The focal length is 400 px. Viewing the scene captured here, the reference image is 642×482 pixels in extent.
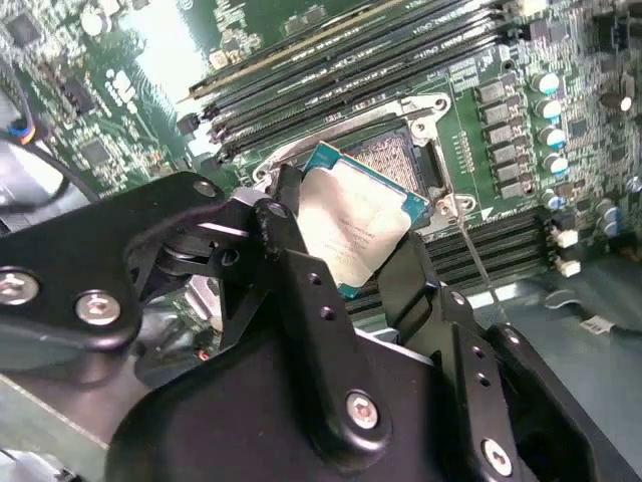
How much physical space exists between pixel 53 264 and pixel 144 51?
15.0cm

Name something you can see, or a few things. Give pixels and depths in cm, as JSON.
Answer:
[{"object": "open socket", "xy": [401, 160], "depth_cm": 19.8}, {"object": "cpu", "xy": [353, 224], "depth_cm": 14.4}]

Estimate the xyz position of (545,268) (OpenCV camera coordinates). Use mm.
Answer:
(131, 17, 229)

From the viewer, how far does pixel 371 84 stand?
0.595ft

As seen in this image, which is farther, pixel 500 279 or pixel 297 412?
pixel 500 279

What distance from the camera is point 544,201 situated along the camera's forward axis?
20.8 centimetres

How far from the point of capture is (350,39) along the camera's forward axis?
172 millimetres

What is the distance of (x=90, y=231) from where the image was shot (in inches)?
2.88

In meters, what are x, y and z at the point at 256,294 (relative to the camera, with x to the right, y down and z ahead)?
(-0.015, 0.013, 0.095)

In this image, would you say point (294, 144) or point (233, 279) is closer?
point (233, 279)

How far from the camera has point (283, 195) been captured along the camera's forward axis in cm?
12.5

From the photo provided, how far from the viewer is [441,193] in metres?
0.208

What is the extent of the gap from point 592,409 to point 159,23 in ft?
0.827

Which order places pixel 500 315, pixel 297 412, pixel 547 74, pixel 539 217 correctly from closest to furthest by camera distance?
pixel 297 412, pixel 547 74, pixel 539 217, pixel 500 315

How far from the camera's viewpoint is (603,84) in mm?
179

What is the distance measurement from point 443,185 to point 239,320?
0.467 ft

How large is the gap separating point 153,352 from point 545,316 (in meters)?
0.259

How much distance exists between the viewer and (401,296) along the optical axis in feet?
0.443
